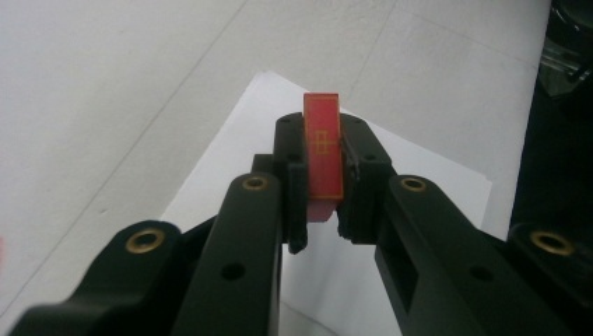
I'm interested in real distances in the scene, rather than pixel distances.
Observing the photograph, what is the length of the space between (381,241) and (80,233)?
0.14 m

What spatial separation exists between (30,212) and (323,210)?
14.5 centimetres

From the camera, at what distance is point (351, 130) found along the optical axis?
0.10 m

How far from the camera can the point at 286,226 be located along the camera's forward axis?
0.09 meters

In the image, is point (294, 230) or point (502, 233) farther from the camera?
point (502, 233)

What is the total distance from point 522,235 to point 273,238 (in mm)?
53

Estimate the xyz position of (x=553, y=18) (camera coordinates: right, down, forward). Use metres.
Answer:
(0.506, -0.295, 0.596)

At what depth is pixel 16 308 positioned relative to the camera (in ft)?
0.43

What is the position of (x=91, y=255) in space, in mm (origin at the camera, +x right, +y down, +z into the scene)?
(-96, 41, 141)

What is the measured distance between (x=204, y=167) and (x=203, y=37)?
9.0cm

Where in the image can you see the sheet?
(411, 174)

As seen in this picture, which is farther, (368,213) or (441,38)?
(441,38)

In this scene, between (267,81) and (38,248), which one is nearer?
(38,248)

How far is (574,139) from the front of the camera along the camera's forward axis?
23.0 cm

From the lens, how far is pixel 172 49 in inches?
7.37

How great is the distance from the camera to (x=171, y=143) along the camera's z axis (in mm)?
164

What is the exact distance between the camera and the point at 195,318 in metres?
0.04

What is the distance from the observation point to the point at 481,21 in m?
0.22

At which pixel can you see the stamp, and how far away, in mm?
[322, 147], 101 mm
